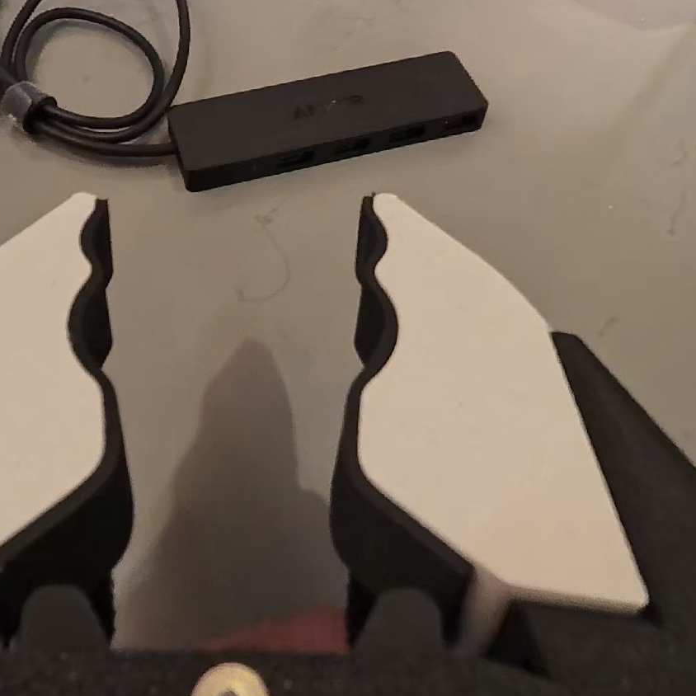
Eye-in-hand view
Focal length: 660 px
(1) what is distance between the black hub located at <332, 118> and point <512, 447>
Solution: 16.4 cm.
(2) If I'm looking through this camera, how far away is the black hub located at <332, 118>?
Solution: 21.7 cm.
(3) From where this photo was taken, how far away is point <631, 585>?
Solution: 7.1 cm.
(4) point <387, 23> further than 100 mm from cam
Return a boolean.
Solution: True
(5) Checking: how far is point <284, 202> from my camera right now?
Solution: 21.2 cm.
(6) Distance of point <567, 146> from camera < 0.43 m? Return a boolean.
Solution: True
